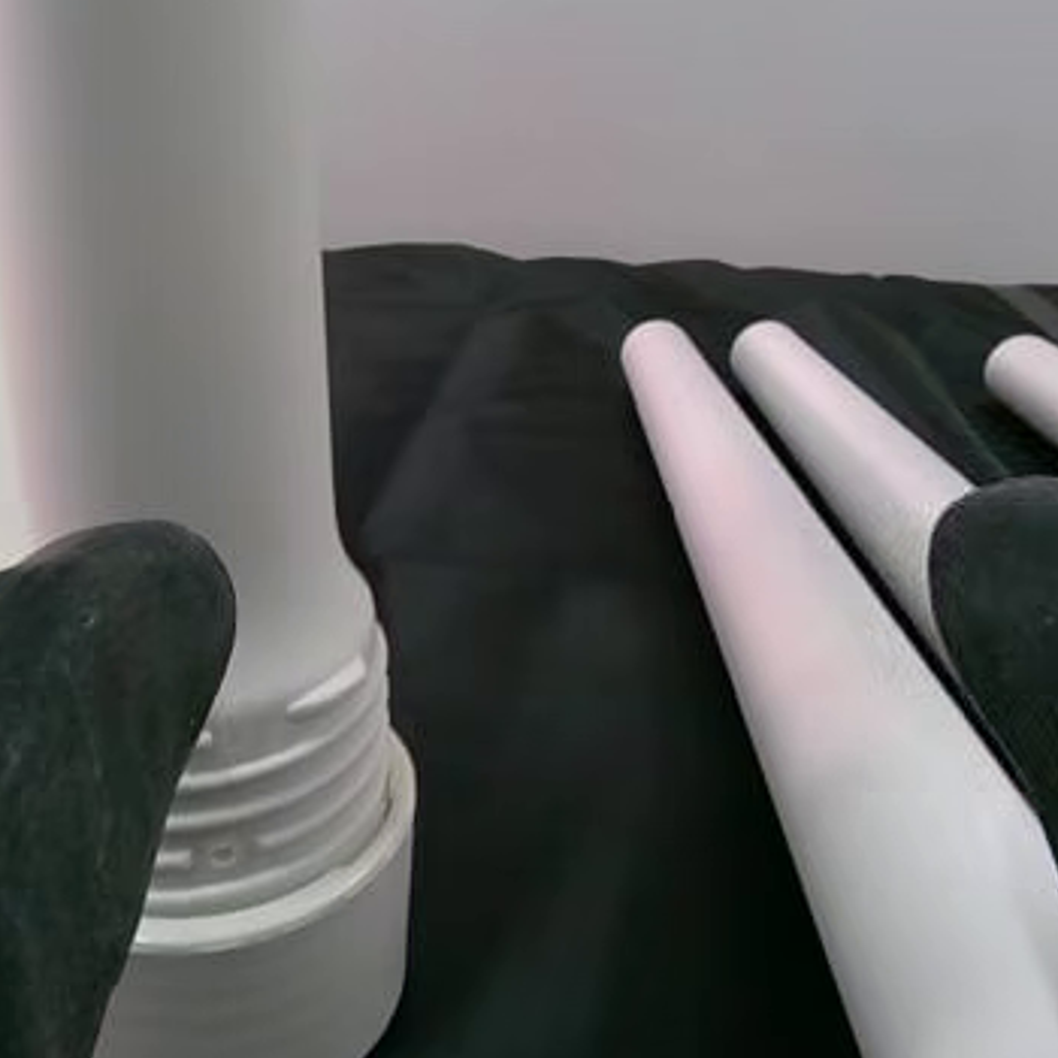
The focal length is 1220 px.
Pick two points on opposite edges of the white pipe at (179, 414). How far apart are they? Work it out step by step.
True span ≈ 3.4 cm
Edges: (20, 432), (324, 398)
Span in pixels = √((324 - 20)² + (432 - 398)²) = 306 px
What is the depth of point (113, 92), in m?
0.12
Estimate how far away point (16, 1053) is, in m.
0.06
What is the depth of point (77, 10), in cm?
11.7
